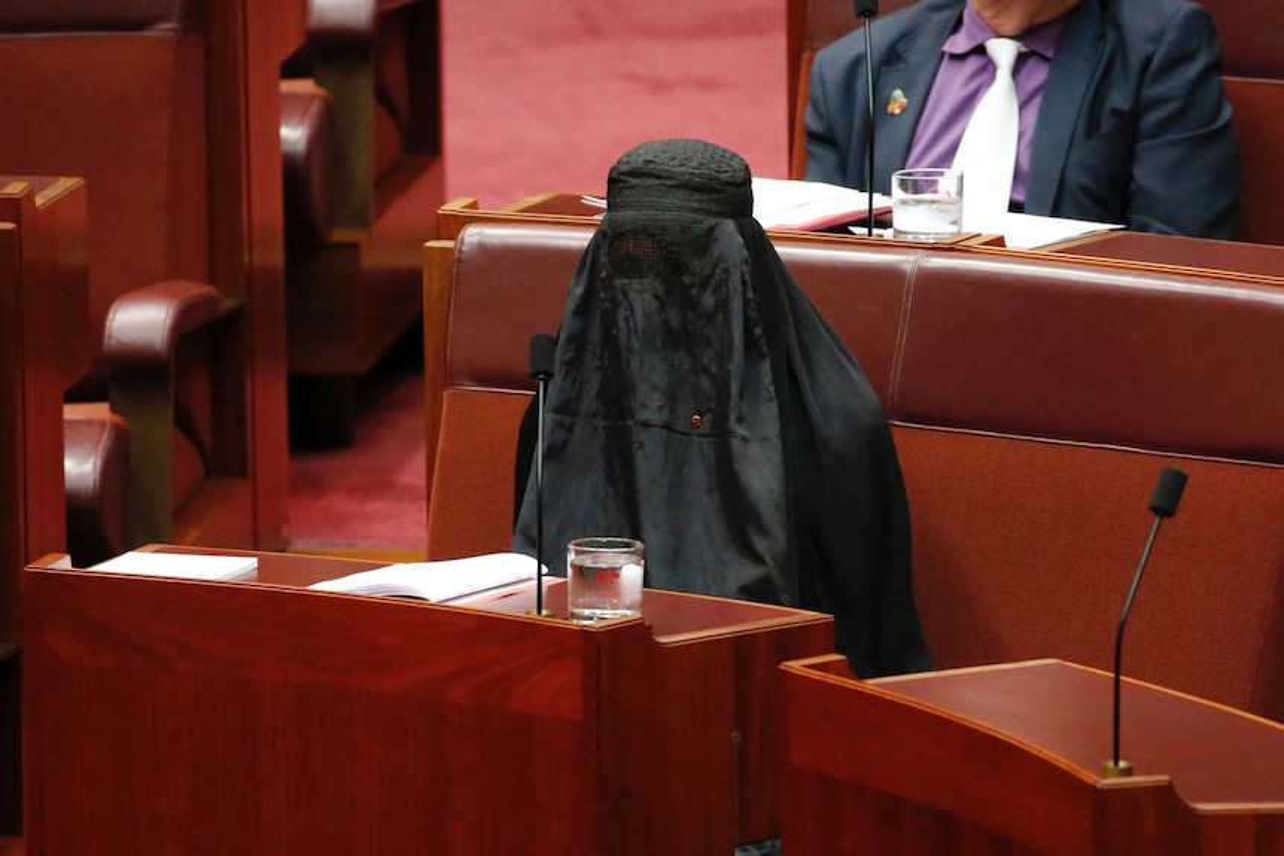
The microphone near (1162, 511) to the open notebook near (443, 576), how far? Report lengths in metres. 0.90 m
Depth estimate for the person in black burqa, please. Report lengths in metres. 4.04 m
Of the open notebook near (443, 576) and the microphone near (1162, 511), is the latter farther from the camera? No
Please tell me whether the glass of water near (604, 578) or the point at (973, 524) is farther from the camera. The point at (973, 524)
